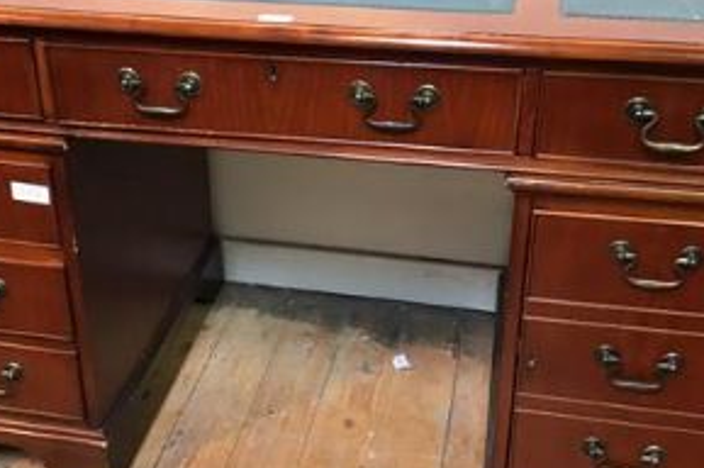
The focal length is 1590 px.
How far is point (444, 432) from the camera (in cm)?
260.4
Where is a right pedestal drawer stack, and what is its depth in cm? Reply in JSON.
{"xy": [649, 315], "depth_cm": 210.1}
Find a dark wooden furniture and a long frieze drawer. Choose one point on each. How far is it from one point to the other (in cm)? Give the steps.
Dark wooden furniture: at (352, 59), depth ≈ 200.6 cm
Long frieze drawer: at (286, 96), depth ≈ 205.4 cm
Difference in the image plane ≈ 9.4 cm
Depth difference = 205.4 − 200.6 = 4.8 cm
Distance = √(difference in the image plane² + depth difference²) = √(9.4² + 4.8²) = 10.6 cm
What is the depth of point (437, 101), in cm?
201.0
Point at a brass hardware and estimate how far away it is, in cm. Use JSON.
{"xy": [675, 147], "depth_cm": 196.4}
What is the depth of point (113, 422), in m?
2.46
